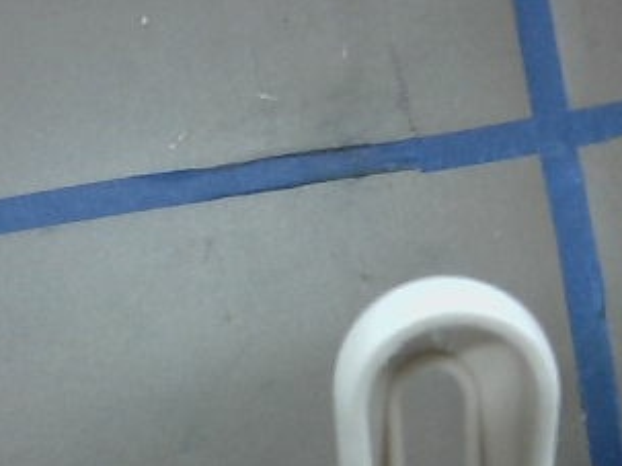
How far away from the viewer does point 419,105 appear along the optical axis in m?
0.26

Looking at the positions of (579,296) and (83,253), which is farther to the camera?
(83,253)

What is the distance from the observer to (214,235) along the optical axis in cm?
27.0

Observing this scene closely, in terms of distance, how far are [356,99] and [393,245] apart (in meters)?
0.04

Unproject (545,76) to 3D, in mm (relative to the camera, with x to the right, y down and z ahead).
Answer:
(63, -42, 259)

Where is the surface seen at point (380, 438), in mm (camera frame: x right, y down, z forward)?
(11, 31, 143)

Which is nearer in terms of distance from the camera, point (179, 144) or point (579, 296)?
point (579, 296)

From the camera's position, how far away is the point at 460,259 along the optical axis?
259 millimetres

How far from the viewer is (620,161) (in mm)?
254

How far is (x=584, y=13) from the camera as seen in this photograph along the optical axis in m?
0.26

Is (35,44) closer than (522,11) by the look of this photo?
No

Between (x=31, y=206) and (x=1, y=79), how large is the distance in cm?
3.7

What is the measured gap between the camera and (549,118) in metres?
0.26

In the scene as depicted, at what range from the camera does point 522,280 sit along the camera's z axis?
0.838 ft

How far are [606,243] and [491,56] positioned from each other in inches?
2.33

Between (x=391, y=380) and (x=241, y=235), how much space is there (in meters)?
0.13

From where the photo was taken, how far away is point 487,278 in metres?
0.26

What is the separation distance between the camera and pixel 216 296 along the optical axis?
0.27m

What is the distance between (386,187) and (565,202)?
0.05m

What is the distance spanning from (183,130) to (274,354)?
67mm

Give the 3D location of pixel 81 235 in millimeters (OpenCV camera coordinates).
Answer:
(-65, 1, 276)
